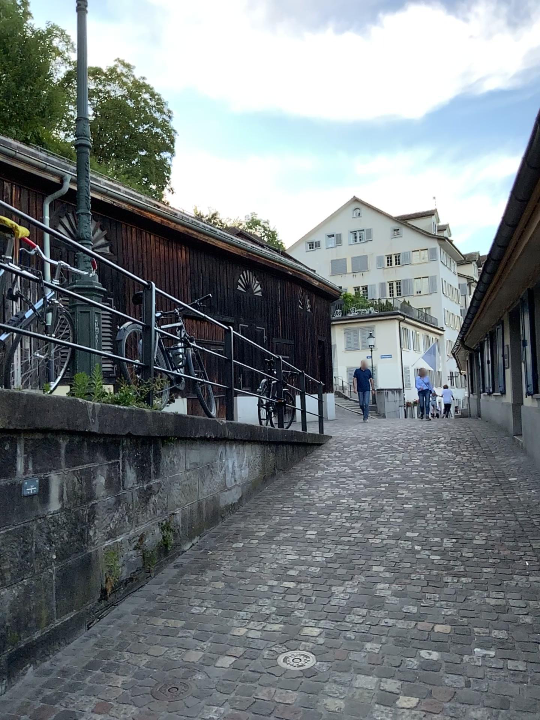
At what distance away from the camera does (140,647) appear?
303 cm

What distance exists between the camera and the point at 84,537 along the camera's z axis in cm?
334

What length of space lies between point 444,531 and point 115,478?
103 inches

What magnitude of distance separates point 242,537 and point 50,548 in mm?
2061

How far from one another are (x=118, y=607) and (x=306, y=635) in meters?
1.15

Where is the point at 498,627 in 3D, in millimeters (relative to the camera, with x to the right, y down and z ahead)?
(1191, 1431, 3119)

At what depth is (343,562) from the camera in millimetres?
4141

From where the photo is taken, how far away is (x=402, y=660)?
9.25ft

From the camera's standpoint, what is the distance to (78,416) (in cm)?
316

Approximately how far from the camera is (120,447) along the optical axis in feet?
12.3

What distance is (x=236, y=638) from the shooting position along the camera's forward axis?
3092mm

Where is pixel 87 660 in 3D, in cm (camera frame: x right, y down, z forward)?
(-88, 149, 290)

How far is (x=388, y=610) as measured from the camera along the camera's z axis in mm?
3355

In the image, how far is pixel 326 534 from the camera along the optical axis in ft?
15.8

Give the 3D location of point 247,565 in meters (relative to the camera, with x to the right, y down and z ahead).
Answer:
(-0.15, 1.48, 4.16)
